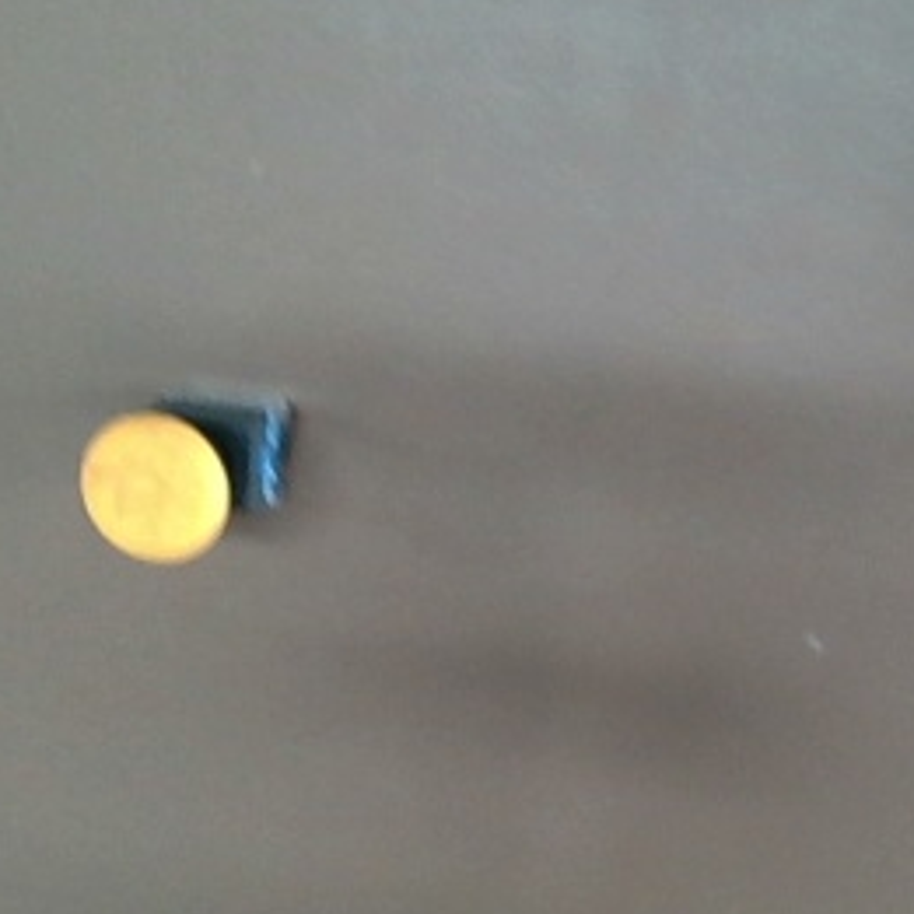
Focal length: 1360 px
The yellow button at pixel (152, 478) is roughly 3.9cm across.
Seen from the camera, the yellow button at pixel (152, 478) lies at a depth of 35.4cm.
